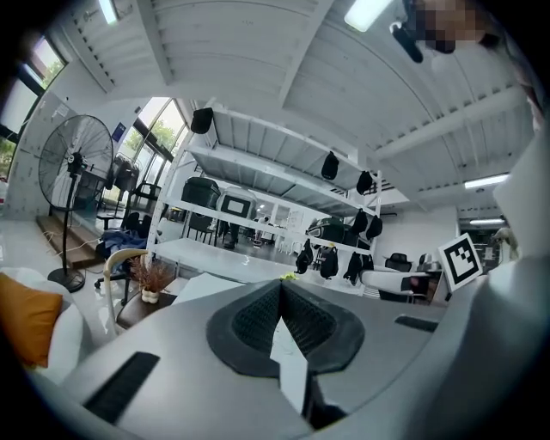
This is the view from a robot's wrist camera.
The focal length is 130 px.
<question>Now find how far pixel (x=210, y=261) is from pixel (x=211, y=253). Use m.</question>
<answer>0.242 m.</answer>
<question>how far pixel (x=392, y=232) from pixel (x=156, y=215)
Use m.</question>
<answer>5.731 m.</answer>
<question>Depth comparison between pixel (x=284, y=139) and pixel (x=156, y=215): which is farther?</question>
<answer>Pixel (x=284, y=139).</answer>
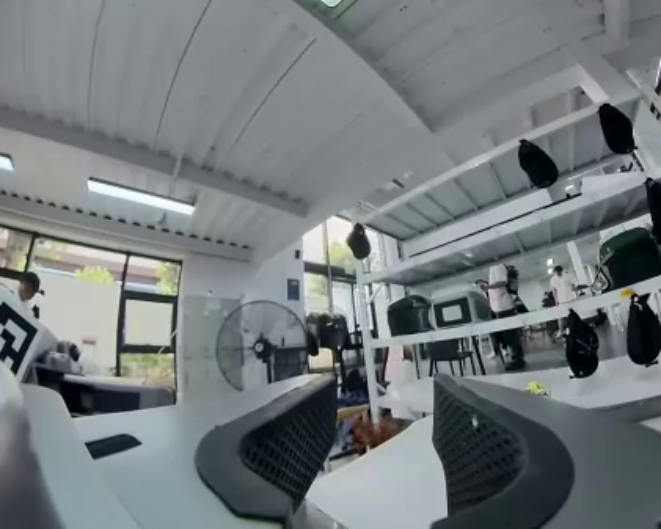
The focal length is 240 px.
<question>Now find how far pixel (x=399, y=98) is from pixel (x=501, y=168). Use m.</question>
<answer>0.958 m.</answer>
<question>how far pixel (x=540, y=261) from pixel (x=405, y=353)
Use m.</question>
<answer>4.069 m.</answer>
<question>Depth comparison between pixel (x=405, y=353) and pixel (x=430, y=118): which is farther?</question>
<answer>Pixel (x=405, y=353).</answer>
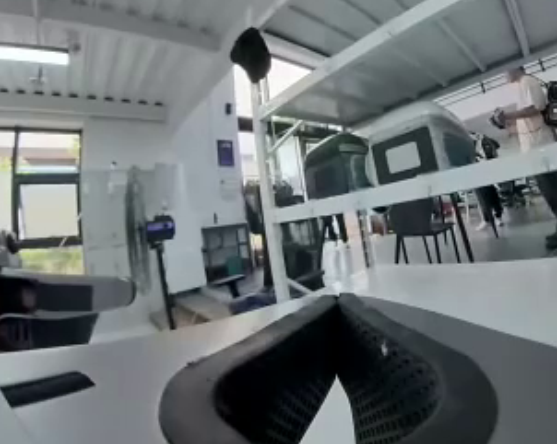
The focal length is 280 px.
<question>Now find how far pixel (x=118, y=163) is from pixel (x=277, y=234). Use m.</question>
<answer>3.419 m.</answer>
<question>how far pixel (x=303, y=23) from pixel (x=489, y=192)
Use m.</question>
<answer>3.368 m.</answer>
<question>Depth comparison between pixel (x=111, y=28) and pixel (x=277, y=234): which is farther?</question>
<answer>Pixel (x=111, y=28).</answer>
